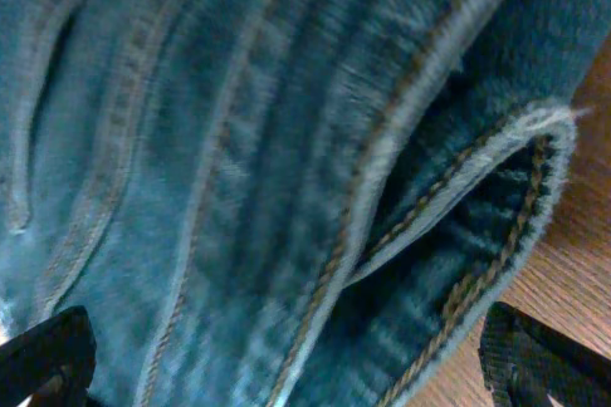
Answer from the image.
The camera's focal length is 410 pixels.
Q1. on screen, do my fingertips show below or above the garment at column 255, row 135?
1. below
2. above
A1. 1. below

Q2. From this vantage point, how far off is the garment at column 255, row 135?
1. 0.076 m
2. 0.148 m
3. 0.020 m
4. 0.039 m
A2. 1. 0.076 m

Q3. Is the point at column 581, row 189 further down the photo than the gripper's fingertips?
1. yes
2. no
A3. 2. no

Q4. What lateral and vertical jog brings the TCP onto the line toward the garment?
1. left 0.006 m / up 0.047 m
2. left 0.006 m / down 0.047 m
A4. 1. left 0.006 m / up 0.047 m

